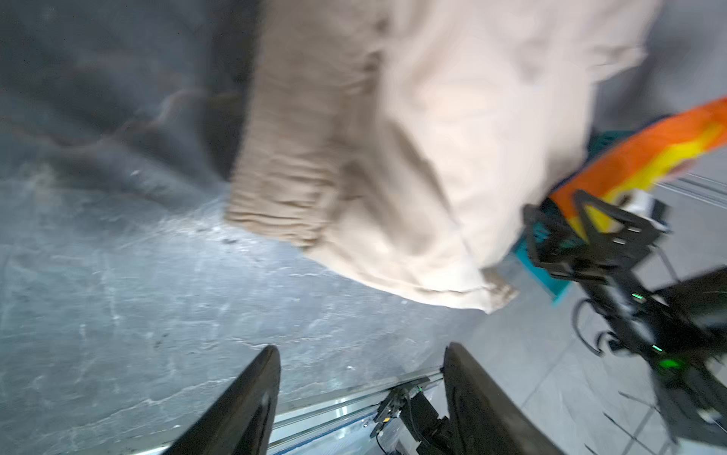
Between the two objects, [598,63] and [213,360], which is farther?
[598,63]

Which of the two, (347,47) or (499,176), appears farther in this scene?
(499,176)

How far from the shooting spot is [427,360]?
528mm

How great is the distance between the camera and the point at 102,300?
9.9 cm

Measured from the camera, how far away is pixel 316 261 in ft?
0.541

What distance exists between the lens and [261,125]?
0.104 meters

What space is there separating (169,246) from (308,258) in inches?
2.81

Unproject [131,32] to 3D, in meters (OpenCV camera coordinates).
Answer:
(-0.065, -0.048, 0.071)

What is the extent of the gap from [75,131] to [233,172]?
0.145ft

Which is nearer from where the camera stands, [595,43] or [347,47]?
[347,47]

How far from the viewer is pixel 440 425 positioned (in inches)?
18.07

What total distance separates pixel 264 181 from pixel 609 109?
59.8 cm

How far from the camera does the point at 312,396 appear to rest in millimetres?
265

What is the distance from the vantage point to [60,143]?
7.3 centimetres

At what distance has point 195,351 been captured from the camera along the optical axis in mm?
140

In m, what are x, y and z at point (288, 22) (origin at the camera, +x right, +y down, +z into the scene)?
(-0.027, -0.066, 0.093)

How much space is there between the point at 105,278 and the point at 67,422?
7.7 cm

